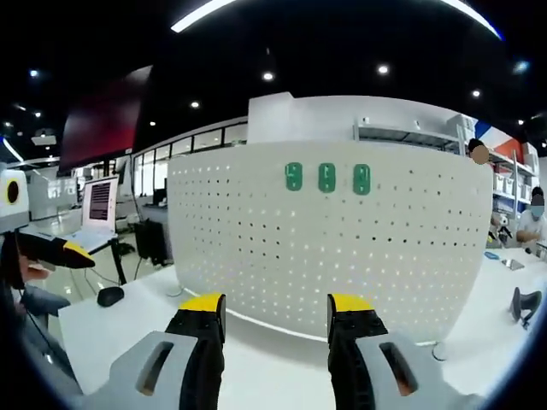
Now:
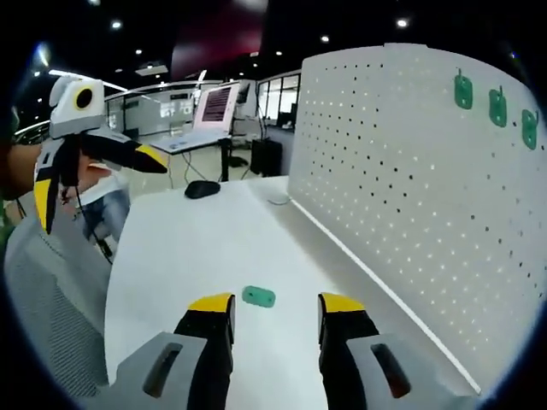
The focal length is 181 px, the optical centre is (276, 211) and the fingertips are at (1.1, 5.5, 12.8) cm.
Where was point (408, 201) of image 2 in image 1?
[281, 260]
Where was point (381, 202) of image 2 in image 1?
[261, 267]
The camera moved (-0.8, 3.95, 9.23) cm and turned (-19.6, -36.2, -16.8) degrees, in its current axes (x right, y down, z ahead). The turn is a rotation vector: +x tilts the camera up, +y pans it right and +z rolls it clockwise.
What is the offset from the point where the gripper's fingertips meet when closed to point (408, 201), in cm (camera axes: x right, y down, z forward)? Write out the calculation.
In image 1: (281, 260)
Lens distortion: too large to triangulate
Depth by eye ≈ 19.4 cm
Right of the camera ≈ 17.7 cm
Down from the camera ≈ -1.4 cm
Offset = (right, down, depth) - fingertips = (17.7, -1.4, 19.4) - (1.1, 5.5, 12.8) = (16.6, -6.9, 6.6) cm
Between the fingers? no
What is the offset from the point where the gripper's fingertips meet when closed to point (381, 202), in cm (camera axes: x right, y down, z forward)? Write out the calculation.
In image 1: (261, 267)
Lens distortion: too large to triangulate
Depth by eye ≈ 23.7 cm
Right of the camera ≈ 15.7 cm
Down from the camera ≈ -1.5 cm
Offset = (right, down, depth) - fingertips = (15.7, -1.5, 23.7) - (1.1, 5.5, 12.8) = (14.6, -7.0, 10.9) cm
Between the fingers? no
